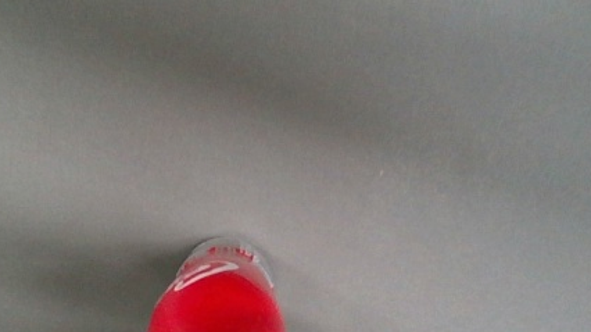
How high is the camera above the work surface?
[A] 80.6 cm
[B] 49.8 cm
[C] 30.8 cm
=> C
